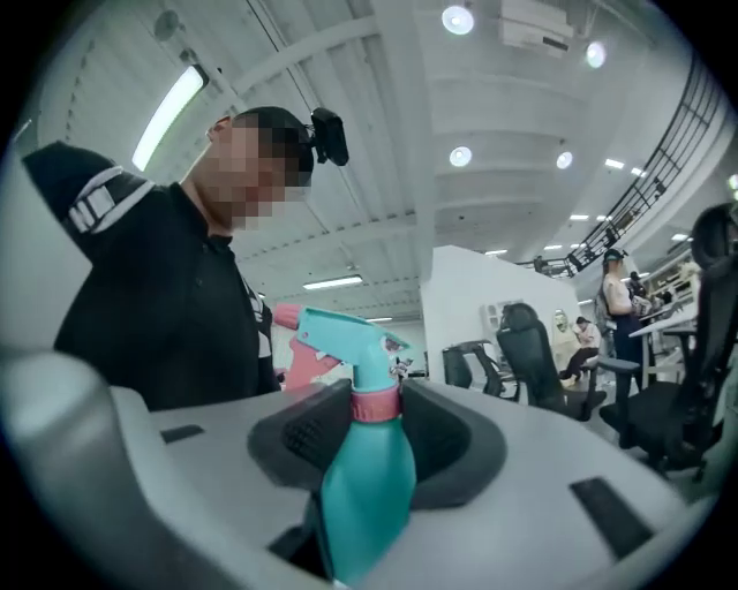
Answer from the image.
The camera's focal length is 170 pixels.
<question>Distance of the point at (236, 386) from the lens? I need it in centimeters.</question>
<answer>24.2 cm.</answer>
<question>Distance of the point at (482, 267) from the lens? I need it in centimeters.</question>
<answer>294.7 cm.</answer>
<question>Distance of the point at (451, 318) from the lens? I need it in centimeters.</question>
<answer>295.1 cm.</answer>
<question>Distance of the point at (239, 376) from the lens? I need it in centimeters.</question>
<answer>25.2 cm.</answer>
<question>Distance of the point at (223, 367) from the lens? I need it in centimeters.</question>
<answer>22.3 cm.</answer>
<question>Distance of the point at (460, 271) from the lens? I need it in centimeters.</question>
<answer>305.1 cm.</answer>
